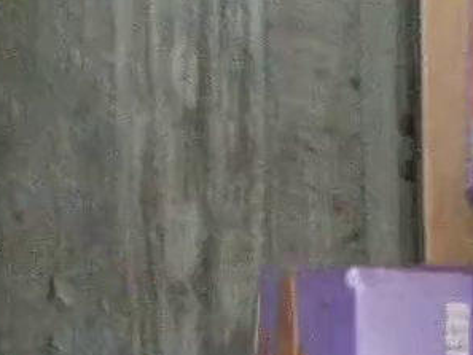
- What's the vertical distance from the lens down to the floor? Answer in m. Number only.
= 0.470
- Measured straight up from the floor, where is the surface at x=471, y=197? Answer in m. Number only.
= 0.077
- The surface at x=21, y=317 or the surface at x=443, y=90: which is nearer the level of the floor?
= surface at x=21, y=317
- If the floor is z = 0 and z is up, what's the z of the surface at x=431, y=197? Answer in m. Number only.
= 0.068
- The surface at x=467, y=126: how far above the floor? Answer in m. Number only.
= 0.074
